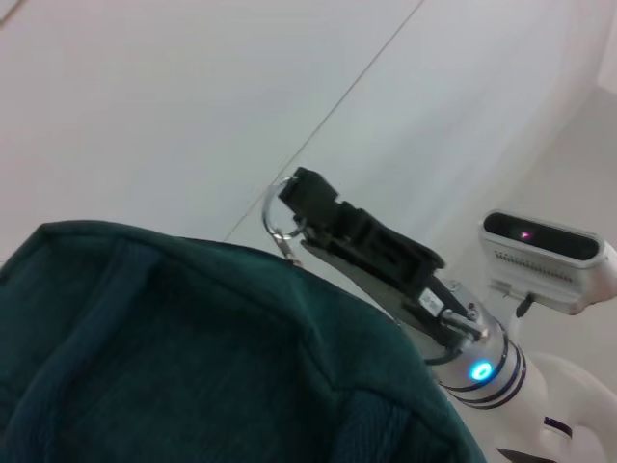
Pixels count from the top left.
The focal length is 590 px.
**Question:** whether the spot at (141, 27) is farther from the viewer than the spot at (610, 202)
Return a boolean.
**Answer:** False

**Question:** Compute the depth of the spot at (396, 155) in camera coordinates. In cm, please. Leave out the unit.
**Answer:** 87

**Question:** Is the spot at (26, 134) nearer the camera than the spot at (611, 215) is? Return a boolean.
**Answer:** True

